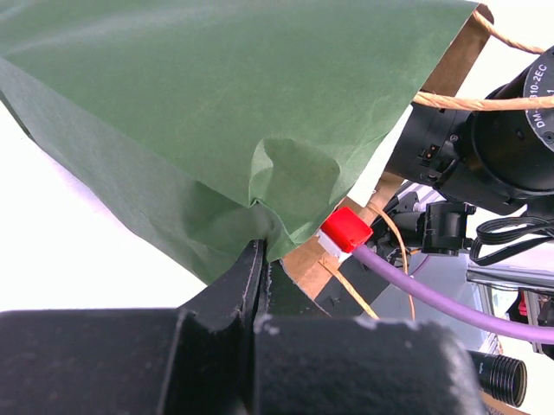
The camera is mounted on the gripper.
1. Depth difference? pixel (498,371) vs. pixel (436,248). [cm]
12.9 cm
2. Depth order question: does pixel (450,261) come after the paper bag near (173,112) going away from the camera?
yes
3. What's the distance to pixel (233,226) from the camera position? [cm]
13.1 cm
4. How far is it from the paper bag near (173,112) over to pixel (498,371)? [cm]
76.9 cm
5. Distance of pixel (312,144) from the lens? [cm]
12.3 cm
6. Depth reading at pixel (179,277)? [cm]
36.4 cm
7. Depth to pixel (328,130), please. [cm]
12.6 cm
